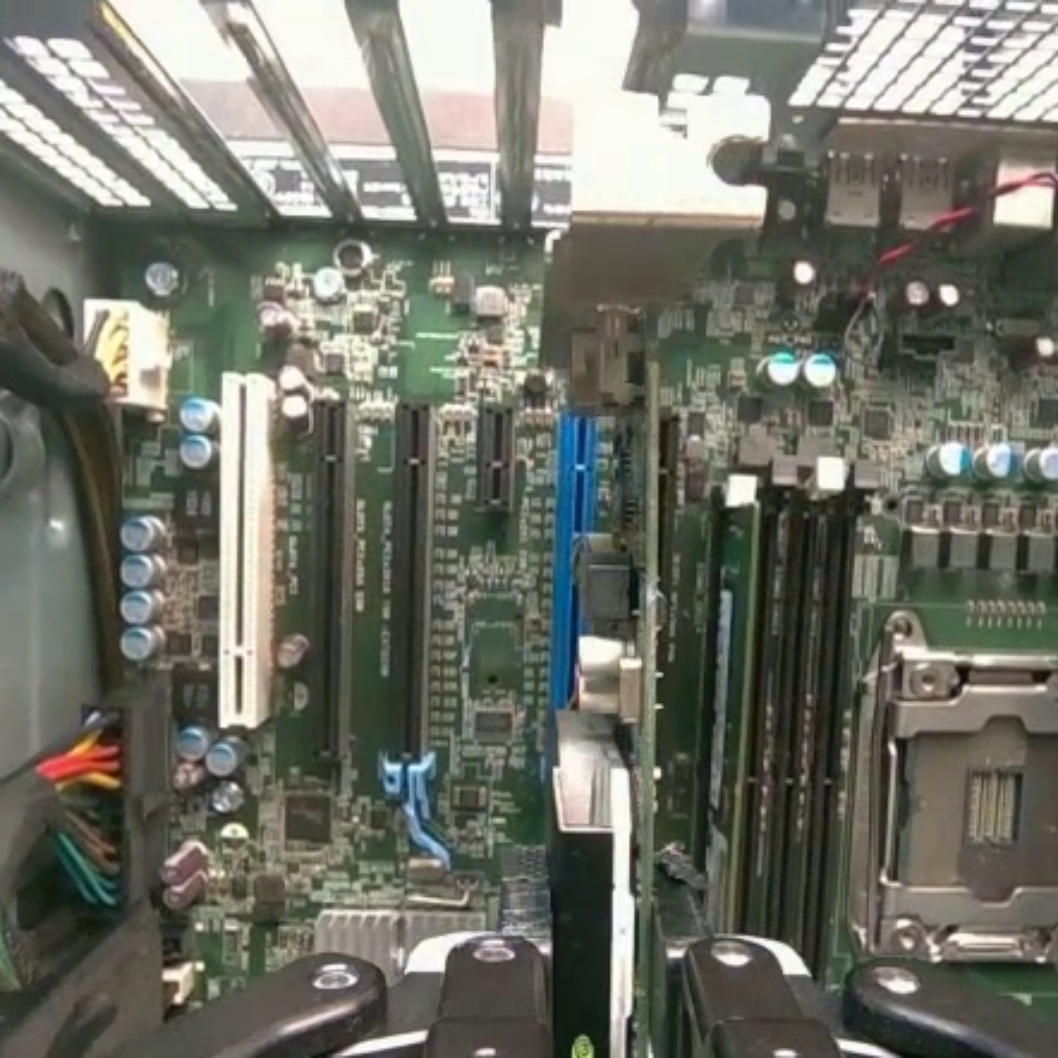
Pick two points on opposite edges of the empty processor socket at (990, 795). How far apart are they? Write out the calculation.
Physical span ≈ 8.4 cm
Endpoints: (979, 961), (1001, 653)
Apparent span = sqrt((1001 - 979)^2 + (961 - 653)^2) = 309 px
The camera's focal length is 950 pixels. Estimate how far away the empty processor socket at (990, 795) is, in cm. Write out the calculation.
Depth = focal length * physical span / apparent span = 950 * 8.4 / 309 = 25.8 cm
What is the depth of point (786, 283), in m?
0.239
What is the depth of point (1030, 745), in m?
0.250
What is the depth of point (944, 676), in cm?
24.5
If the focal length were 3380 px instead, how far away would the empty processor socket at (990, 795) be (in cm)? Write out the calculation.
Depth = focal length * physical span / apparent span = 3380 * 8.4 / 309 = 91.9 cm
